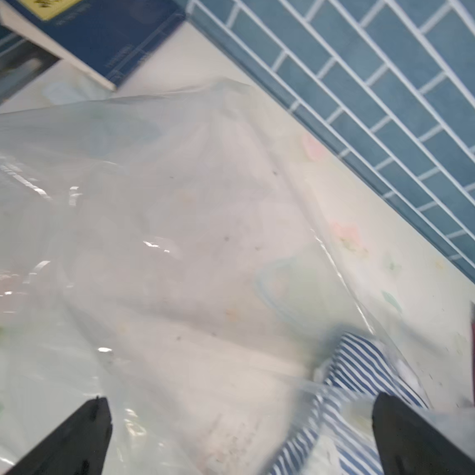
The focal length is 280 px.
<question>Tell me the distance between the camera and the bag @ [109, 213].</question>
<answer>about 0.277 m</answer>
<question>Which way to the bag @ [109, 213] from the tool tip, left or right?</question>
<answer>left</answer>
